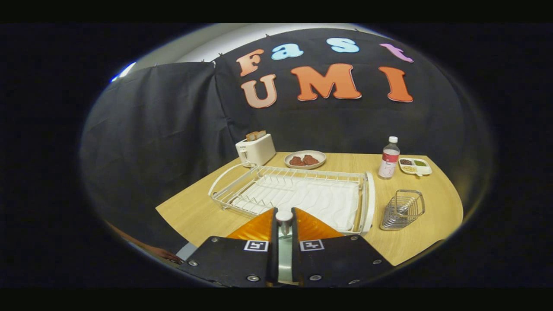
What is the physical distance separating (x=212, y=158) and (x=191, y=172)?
21.0 centimetres

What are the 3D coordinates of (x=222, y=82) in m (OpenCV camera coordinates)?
(-0.446, -0.699, 0.868)

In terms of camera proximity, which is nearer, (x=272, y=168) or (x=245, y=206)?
(x=245, y=206)

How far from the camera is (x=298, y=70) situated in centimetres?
59.4

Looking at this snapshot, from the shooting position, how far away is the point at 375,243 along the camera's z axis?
207mm

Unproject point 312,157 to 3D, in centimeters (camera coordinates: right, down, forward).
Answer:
(15.2, -1.8, 66.4)

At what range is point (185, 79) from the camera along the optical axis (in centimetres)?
70.1

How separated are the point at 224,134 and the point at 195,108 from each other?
13.19 inches

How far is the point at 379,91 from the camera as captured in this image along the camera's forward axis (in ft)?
1.516

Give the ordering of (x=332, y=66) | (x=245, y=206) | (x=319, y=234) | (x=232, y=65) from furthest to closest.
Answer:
(x=232, y=65) → (x=332, y=66) → (x=245, y=206) → (x=319, y=234)

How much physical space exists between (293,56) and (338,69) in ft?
0.838

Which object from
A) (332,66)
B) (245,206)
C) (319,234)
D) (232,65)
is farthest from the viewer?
(232,65)

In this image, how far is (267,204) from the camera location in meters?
0.412

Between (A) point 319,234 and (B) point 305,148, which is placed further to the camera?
(B) point 305,148

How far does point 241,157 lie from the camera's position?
2.195 ft

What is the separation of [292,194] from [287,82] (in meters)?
0.651

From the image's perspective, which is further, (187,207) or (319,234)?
(187,207)

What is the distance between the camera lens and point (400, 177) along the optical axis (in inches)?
15.21

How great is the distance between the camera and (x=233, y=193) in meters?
0.497

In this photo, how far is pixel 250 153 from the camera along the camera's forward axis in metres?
0.642

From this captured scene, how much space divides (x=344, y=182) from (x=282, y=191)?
0.691ft

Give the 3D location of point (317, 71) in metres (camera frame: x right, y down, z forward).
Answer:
(0.185, -0.514, 0.556)

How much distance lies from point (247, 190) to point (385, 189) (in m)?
0.484
